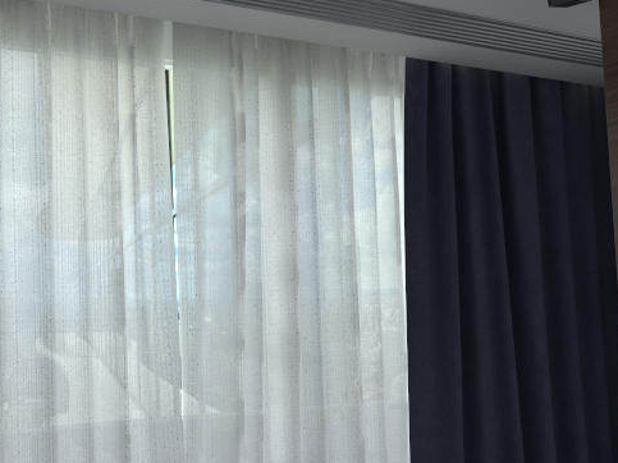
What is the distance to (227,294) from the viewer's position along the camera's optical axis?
3.64 metres

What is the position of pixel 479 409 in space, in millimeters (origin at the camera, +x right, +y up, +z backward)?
(632, -663, -4198)

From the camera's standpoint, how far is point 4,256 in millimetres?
3245

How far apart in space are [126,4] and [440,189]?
4.67 feet

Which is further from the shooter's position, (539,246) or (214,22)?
(539,246)

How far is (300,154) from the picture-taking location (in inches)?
154

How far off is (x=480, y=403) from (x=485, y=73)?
1.27 m

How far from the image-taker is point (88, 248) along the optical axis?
3.39 m

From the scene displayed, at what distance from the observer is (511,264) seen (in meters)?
4.43

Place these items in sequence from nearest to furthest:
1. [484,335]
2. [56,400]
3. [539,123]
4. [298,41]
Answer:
[56,400] → [298,41] → [484,335] → [539,123]

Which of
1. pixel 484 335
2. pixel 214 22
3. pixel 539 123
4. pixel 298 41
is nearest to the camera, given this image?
pixel 214 22

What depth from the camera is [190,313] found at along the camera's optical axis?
357cm

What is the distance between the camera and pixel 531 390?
14.3ft

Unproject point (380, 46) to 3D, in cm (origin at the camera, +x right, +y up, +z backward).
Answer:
(25, 65, -399)

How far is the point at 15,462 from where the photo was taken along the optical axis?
324cm

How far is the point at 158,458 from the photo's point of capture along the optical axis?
345 cm

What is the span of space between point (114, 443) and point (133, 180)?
795 mm

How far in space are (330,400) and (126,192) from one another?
103 cm

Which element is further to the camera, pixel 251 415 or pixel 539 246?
pixel 539 246

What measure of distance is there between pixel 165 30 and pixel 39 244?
97cm

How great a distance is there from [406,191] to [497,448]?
3.40 feet

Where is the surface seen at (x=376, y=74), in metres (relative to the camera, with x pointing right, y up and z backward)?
(0.25, 0.57, -4.13)

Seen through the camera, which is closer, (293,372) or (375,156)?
(293,372)
